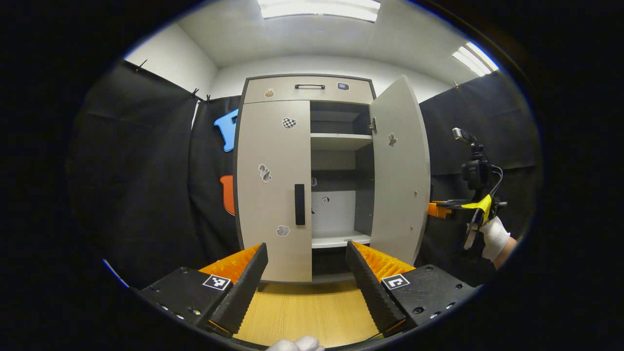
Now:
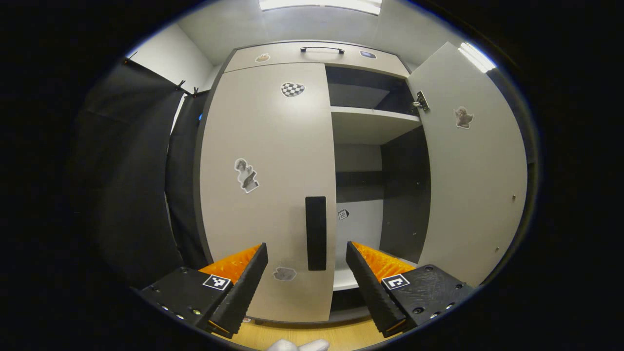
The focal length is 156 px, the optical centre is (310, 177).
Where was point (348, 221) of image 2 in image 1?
[329, 205]
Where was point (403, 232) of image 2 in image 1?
[365, 214]
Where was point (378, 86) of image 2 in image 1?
[350, 110]
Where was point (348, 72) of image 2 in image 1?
[327, 104]
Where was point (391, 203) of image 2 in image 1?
[360, 193]
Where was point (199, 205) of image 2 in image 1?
[236, 190]
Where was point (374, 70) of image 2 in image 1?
[345, 102]
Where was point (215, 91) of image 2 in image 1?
[240, 120]
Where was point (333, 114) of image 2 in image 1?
[312, 138]
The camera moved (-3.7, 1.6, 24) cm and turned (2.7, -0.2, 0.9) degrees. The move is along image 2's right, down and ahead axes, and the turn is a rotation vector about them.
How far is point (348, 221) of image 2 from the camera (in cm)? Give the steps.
Same point in image 1: (329, 205)
Lens distortion: too large to triangulate
Estimated depth ≈ 54.6 cm
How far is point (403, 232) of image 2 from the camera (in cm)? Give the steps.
Same point in image 1: (365, 214)
Lens distortion: too large to triangulate
Estimated depth ≈ 39.1 cm
